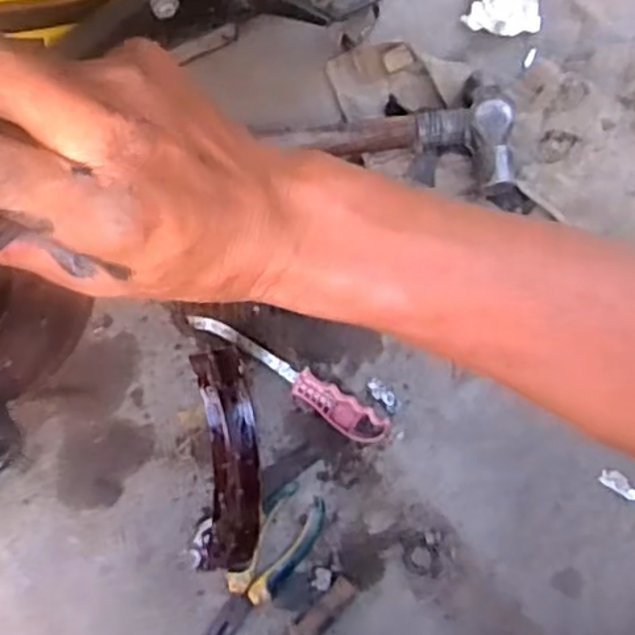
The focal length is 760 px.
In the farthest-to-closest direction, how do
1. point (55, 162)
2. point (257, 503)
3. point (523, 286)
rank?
1. point (257, 503)
2. point (523, 286)
3. point (55, 162)

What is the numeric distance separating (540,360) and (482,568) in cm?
45.8

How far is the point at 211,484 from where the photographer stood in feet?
2.30

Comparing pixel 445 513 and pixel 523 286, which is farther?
pixel 445 513

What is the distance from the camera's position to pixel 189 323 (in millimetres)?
734

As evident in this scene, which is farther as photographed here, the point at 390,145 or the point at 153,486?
the point at 390,145

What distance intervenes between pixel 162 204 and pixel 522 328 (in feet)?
0.47

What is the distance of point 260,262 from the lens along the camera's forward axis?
28.5 centimetres

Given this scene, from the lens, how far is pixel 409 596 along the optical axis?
683mm

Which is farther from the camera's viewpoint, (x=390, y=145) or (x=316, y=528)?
(x=390, y=145)

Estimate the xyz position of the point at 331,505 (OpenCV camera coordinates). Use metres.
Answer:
(0.012, 0.175, 0.707)

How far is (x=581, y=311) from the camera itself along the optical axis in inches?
11.48

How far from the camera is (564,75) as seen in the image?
31.42 inches

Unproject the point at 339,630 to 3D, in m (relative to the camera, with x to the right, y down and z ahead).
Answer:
(0.018, 0.278, 0.671)

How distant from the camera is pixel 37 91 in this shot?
0.22 m

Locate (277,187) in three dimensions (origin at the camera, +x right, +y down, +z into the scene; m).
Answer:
(-0.016, -0.049, 0.290)

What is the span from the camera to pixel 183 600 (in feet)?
2.21

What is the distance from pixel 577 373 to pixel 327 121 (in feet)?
1.83

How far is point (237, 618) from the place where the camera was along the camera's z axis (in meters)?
0.66

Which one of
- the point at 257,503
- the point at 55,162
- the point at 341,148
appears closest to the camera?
the point at 55,162

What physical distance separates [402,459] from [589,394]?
42.7 cm

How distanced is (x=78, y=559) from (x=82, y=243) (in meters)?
0.53

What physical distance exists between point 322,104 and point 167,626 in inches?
21.11
